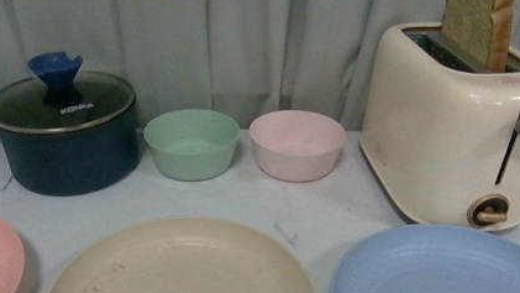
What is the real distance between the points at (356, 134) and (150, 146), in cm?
27.5
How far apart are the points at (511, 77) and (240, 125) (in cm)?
30.2
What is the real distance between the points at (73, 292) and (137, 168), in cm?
22.6
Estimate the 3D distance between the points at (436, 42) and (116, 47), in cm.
38.4
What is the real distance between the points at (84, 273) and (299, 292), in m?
0.195
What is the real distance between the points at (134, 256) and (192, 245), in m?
0.062
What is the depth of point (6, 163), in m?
0.589
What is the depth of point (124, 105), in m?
0.572
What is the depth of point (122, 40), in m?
0.600
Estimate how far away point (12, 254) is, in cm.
45.6
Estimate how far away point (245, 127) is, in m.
0.623
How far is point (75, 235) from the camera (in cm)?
51.4
